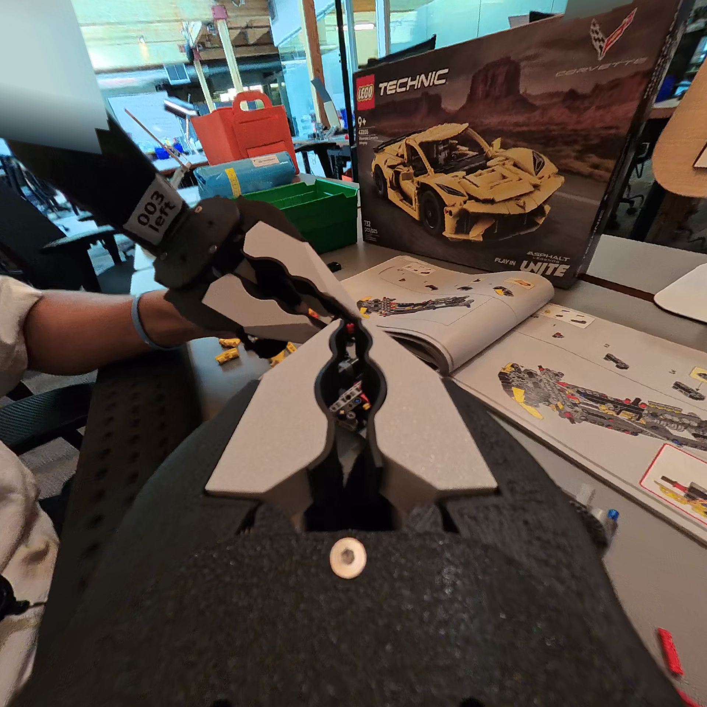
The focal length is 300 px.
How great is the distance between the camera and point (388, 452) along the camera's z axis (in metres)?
0.072

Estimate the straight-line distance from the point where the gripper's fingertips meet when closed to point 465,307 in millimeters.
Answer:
216

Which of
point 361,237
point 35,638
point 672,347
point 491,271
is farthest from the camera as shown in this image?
point 361,237

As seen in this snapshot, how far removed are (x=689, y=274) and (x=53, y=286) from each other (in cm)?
163.1

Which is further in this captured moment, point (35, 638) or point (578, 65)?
point (578, 65)

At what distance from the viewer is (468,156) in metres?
0.397

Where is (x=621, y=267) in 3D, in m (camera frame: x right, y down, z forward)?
(0.378, -0.122, 0.418)

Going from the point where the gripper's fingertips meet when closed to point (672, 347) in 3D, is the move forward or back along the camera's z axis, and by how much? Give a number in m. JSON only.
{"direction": "forward", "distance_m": 0.133}

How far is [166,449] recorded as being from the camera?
9.58 inches

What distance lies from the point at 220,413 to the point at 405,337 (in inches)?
9.87

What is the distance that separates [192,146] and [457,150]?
438.1 cm

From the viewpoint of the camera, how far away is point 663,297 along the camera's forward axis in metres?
0.348

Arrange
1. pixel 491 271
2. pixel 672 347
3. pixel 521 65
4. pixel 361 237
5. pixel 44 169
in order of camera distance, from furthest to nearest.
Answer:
pixel 361 237 > pixel 491 271 > pixel 521 65 > pixel 672 347 > pixel 44 169

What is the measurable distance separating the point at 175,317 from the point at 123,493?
16.4cm

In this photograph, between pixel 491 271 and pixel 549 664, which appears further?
pixel 491 271

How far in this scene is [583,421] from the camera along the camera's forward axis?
9.33 inches

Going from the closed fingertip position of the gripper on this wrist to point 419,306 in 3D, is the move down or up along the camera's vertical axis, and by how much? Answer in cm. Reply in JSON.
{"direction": "up", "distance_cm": 4.5}

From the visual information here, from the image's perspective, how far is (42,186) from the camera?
11.276ft

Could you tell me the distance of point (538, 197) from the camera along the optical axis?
0.362 m

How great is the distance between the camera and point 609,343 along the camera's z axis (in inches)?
11.80

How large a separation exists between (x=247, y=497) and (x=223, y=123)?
4.969ft

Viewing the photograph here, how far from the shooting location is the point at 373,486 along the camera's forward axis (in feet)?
0.719

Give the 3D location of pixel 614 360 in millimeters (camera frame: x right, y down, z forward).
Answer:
(248, 6, 281)

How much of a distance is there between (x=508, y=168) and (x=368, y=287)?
0.763 feet

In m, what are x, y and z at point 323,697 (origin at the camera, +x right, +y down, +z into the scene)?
(-0.004, 0.043, 0.037)

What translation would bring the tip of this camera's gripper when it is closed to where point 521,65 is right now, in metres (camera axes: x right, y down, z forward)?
(0.180, -0.293, 0.165)

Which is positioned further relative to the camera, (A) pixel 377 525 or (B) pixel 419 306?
(B) pixel 419 306
